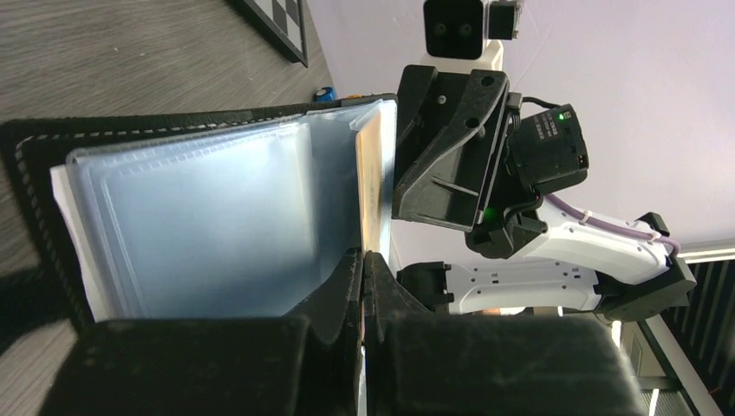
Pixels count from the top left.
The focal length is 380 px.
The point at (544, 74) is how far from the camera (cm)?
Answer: 65.0 cm, roughly.
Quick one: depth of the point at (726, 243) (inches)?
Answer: Looks like 31.3 in.
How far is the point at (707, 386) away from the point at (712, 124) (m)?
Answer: About 2.987 m apart.
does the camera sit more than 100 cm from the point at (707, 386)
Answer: Yes.
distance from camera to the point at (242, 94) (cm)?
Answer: 38.0 cm or so.
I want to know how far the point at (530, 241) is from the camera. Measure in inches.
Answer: Looks like 14.6 in.
